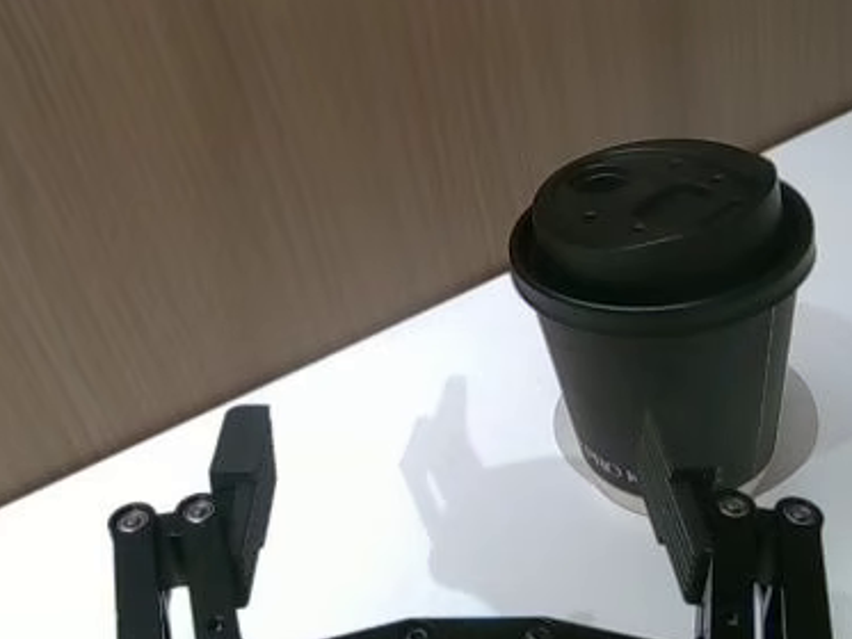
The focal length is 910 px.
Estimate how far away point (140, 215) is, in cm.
36.0
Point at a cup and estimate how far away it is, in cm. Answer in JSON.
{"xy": [658, 254], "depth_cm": 22.3}
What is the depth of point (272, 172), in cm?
37.8
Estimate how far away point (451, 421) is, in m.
0.374
